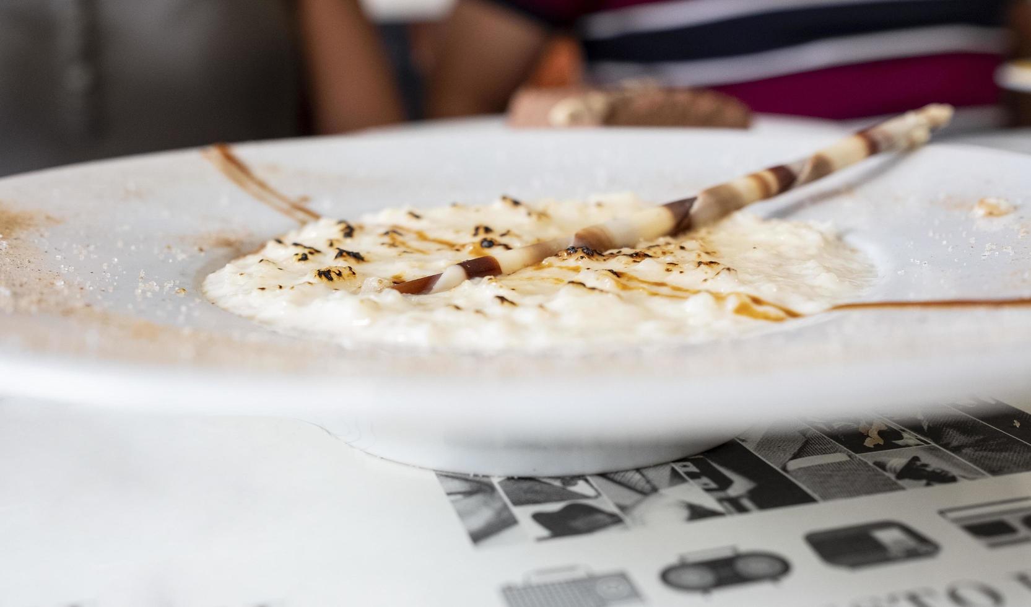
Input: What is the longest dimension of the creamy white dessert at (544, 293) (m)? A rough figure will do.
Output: 0.14 metres
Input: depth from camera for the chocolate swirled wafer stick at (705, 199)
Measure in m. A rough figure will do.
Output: 0.33 metres
